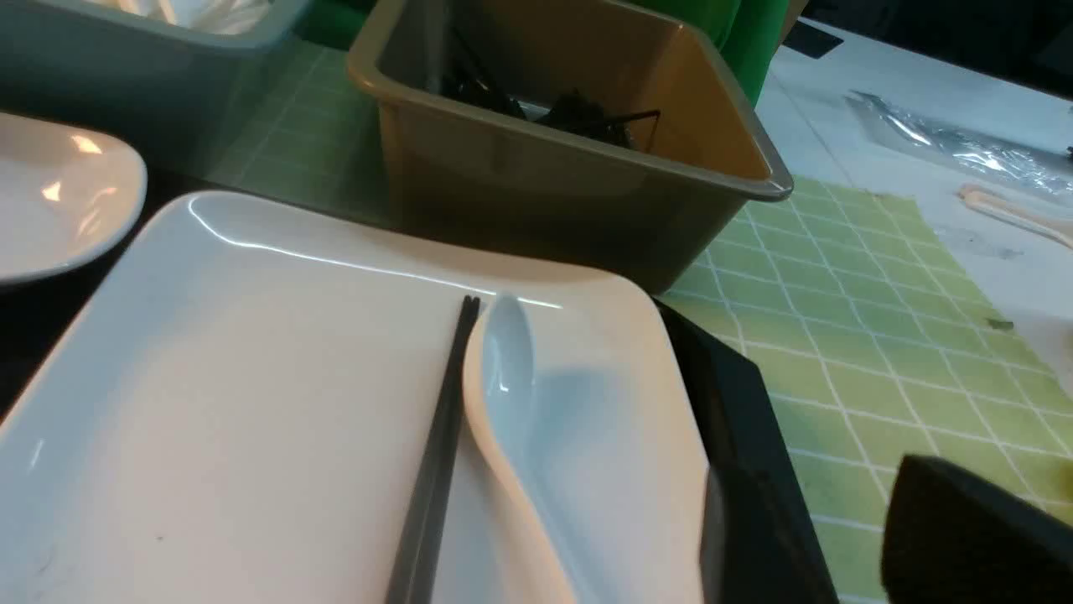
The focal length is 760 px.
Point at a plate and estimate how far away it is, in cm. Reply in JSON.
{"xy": [251, 402], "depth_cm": 29.6}
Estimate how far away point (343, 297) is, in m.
0.361
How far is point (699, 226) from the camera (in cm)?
38.9
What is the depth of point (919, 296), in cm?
52.2
